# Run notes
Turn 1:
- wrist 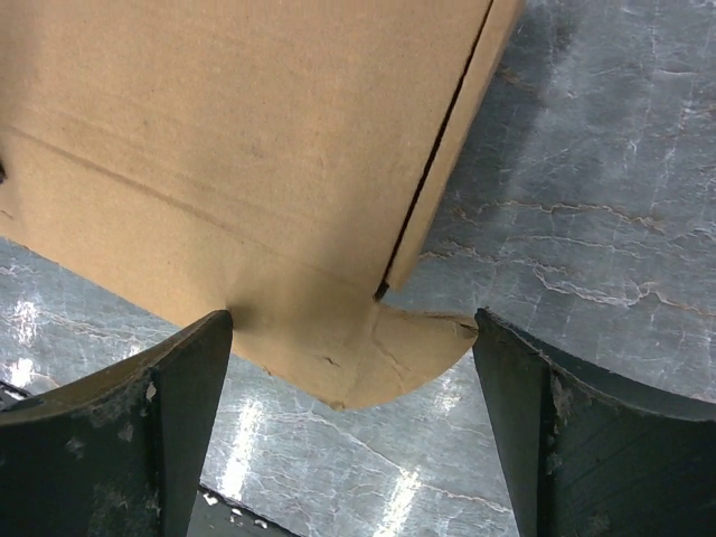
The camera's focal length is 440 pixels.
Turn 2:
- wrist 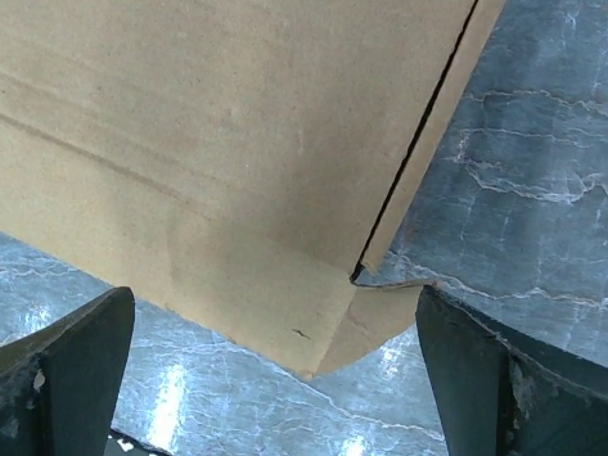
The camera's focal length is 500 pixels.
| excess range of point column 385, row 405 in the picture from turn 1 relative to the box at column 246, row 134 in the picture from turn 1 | 7 centimetres. |
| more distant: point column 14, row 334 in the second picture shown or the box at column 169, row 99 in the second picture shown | Point column 14, row 334 in the second picture shown. |
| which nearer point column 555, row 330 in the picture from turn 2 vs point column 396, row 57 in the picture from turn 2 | Point column 396, row 57 in the picture from turn 2. |
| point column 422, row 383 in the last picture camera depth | 21 centimetres. |
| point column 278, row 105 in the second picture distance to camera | 14 centimetres. |
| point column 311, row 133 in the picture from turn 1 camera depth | 12 centimetres. |
